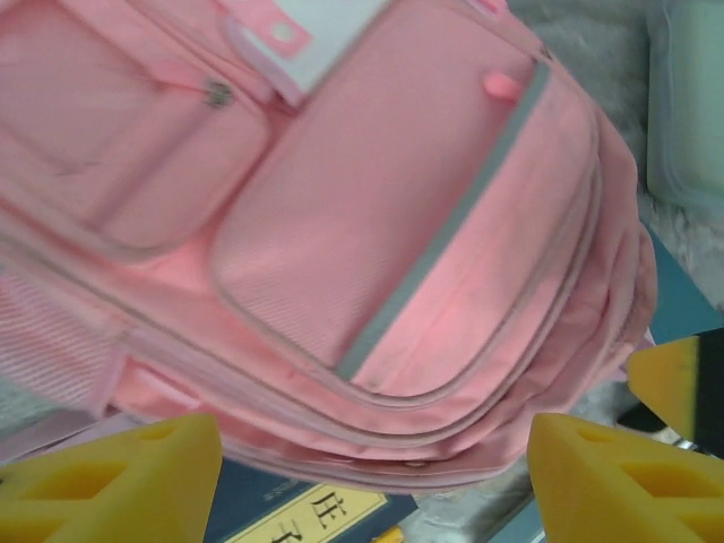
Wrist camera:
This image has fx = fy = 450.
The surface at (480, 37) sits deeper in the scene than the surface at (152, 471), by 0.187 m.
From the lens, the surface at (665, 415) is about 0.156 m away.
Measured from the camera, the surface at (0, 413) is 0.246 m away.
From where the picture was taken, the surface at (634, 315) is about 0.254 m away.
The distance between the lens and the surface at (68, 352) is 0.217 m.
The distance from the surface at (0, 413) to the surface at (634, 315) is 0.364 m.
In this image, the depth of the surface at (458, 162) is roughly 0.235 m.
